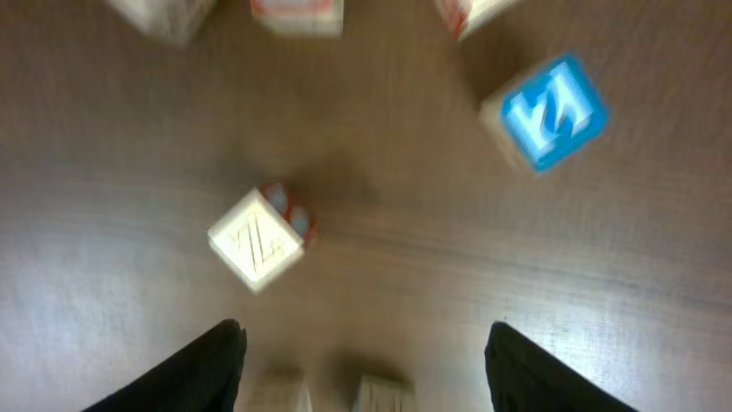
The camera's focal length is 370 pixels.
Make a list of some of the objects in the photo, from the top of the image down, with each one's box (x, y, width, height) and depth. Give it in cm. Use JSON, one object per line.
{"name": "wooden toy block", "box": [479, 54, 131, 120], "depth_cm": 13.2}
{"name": "wooden toy block", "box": [208, 184, 108, 109], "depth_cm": 15.1}

